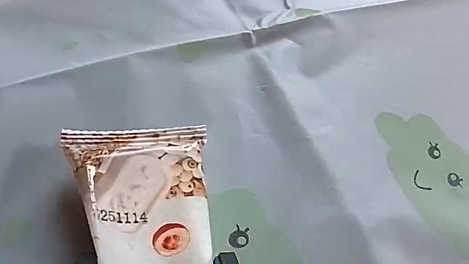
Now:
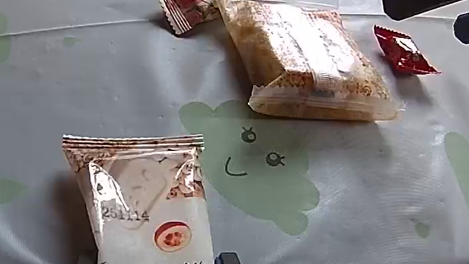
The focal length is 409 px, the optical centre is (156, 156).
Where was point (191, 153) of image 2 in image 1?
moved
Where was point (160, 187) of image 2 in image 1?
moved
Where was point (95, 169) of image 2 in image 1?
moved
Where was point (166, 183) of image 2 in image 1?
moved
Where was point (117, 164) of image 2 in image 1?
moved
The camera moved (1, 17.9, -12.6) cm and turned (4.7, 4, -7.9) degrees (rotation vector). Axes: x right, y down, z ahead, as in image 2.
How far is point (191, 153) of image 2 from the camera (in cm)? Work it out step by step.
Match in image 1: it moved, so can't triangulate
Estimated depth ~ 13.9 cm
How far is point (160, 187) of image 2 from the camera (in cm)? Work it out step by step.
Match in image 1: it moved, so can't triangulate
Estimated depth ~ 12.8 cm
